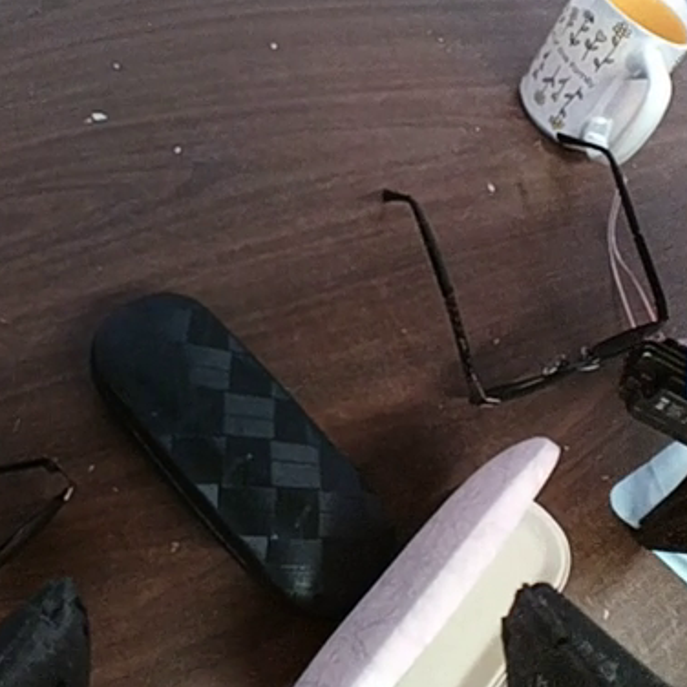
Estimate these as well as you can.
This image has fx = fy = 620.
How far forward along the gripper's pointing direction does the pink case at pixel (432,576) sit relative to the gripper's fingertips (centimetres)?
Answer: 6.9 centimetres.
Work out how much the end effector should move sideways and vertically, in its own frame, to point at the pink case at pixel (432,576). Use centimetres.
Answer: 4.4 centimetres right; 7.1 centimetres down.
